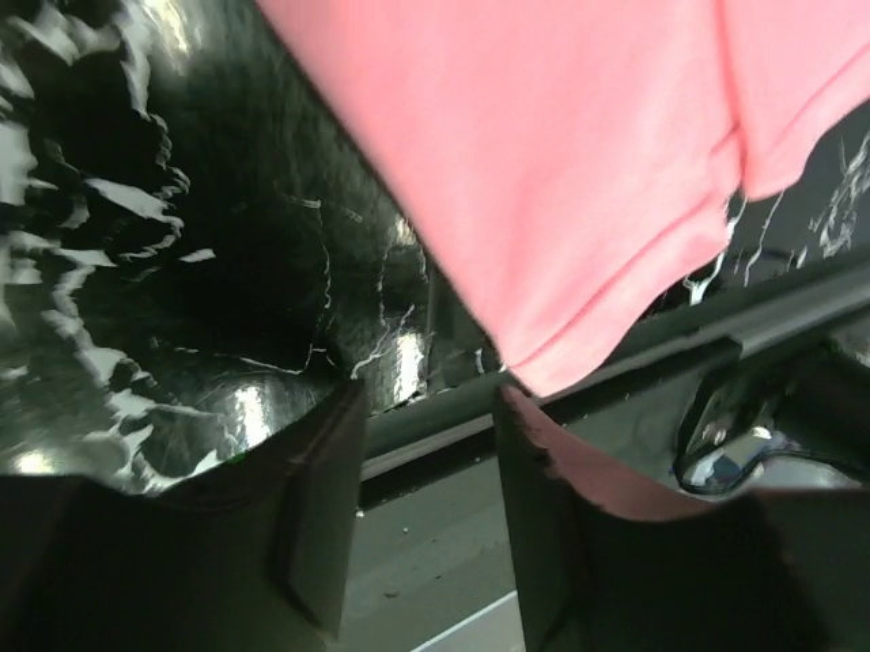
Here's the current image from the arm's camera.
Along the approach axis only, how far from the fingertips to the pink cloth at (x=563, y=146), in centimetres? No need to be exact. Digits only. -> 5
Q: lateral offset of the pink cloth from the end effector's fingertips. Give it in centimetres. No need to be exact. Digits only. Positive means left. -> -4
